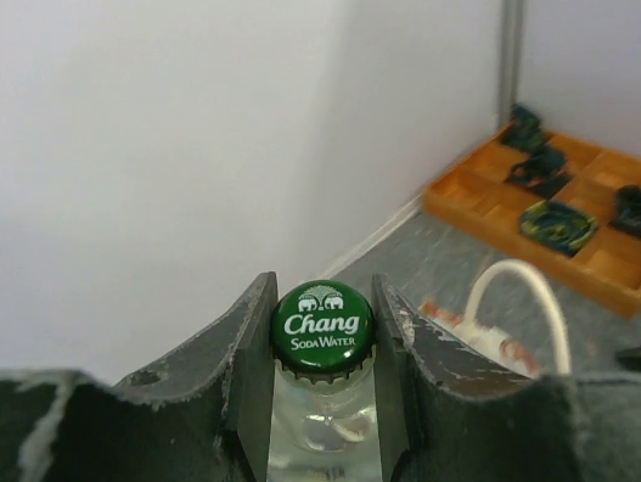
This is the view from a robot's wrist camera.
- How far from the camera would you say the spot at pixel (185, 206) is?
- About 548 mm
- Based on this photo, what's the distance between the spot at pixel (470, 253) and the spot at pixel (58, 420)?
- About 730 mm
- The spot at pixel (609, 295) and the spot at pixel (470, 253): which is further from the camera?
- The spot at pixel (470, 253)
- I'd like to know the distance between the spot at pixel (609, 295) and the spot at pixel (224, 247).
- About 492 mm
- Determine the distance from the spot at pixel (0, 437) to the spot at pixel (185, 206).
- About 535 mm
- Along the camera's optical axis, how much farther is the spot at pixel (440, 152) than the spot at pixel (0, 437)?
- About 762 mm
- What distance is the spot at pixel (224, 247) from the camera at?
- About 607 mm
